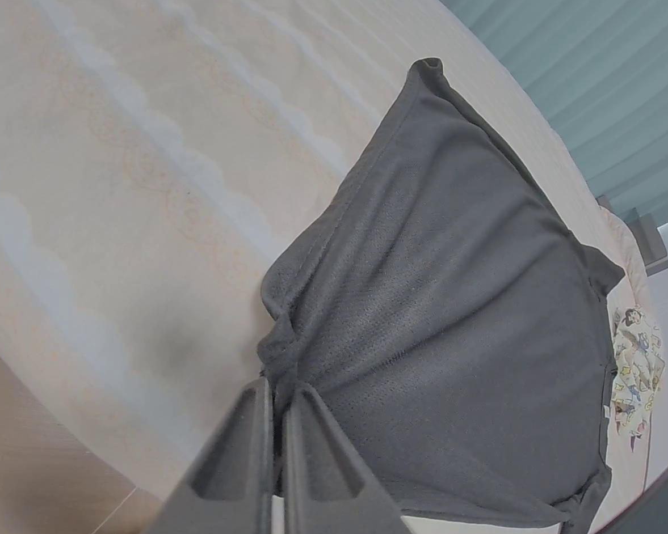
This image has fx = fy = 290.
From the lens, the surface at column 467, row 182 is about 9.7 in away.
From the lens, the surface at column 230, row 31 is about 6.2 in away.
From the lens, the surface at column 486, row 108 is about 17.0 in away.
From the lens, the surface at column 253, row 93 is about 5.9 in away.
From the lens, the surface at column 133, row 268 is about 3.6 in away.
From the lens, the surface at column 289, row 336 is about 4.4 in away.
